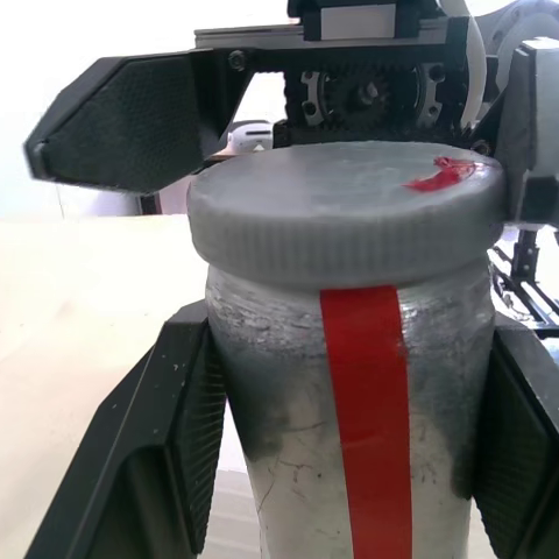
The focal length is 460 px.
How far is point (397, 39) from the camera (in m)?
0.11
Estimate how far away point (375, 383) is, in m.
0.06
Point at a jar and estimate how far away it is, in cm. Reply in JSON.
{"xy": [349, 395], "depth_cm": 6.3}
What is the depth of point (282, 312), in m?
0.06
